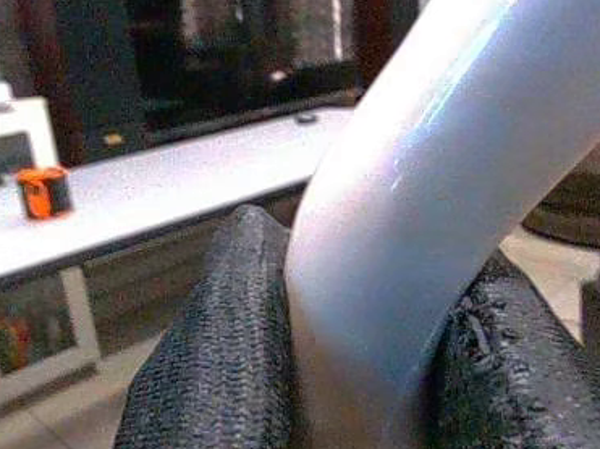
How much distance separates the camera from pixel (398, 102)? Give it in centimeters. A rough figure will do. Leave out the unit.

7

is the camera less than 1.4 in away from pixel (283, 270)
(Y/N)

N

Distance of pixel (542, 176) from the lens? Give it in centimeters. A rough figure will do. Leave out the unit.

7

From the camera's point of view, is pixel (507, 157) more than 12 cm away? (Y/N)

N

